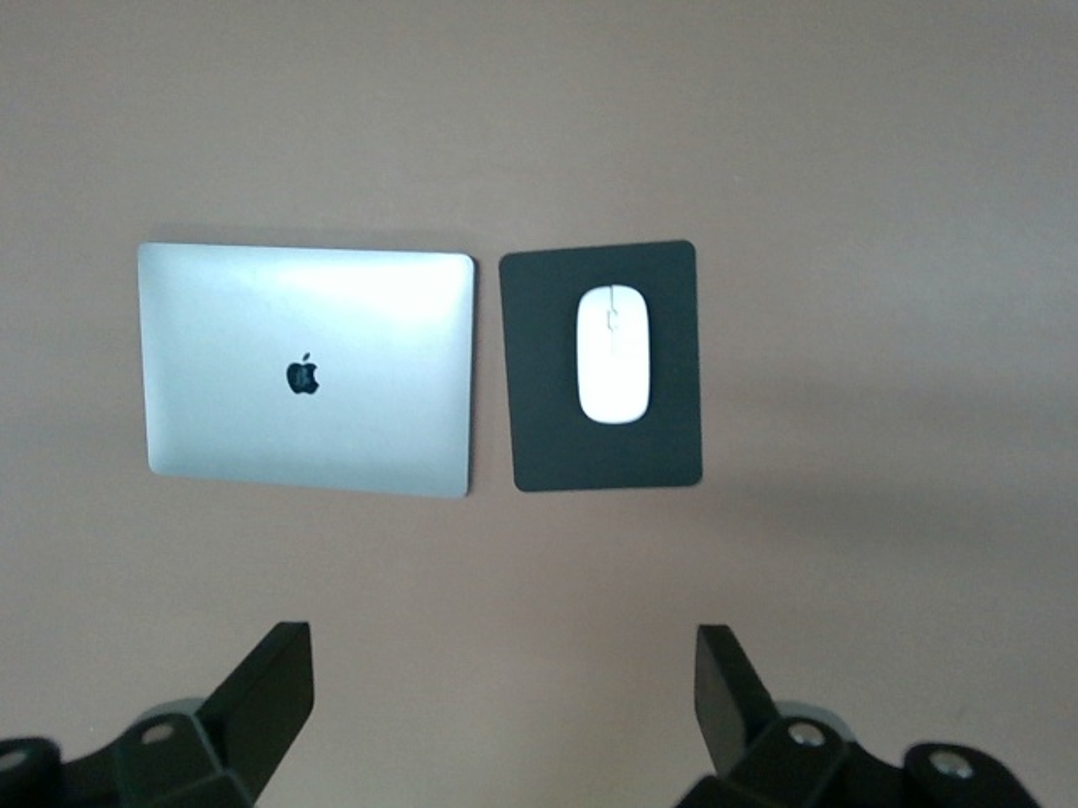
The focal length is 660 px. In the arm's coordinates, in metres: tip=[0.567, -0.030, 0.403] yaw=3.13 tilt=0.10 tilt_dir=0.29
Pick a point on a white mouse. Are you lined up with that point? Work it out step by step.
White mouse: at (612, 315)
Spot straight below the gripper: (579, 426)
Gap right in the image: about 0.030 m
Gap up in the image: about 0.094 m
Image right, in the arm's axes = (cos(yaw), sin(yaw)) = (cos(3.13), sin(3.13)) = (-1.000, 0.012)
Image up, in the arm's axes = (-sin(yaw), cos(yaw)) = (-0.012, -1.000)
Move = gap right * image right + gap up * image up = 0.030 * (-1.000, 0.012) + 0.094 * (-0.012, -1.000) = (-0.031, -0.094) m
Goal = tip + move = (0.567, -0.030) + (-0.031, -0.094) = (0.536, -0.124) m
Length of the move = sqrt((-0.031)^2 + (-0.094)^2) = 0.099 m
Lined up (within 0.02 m)? 0.099 >= 0.02, so no
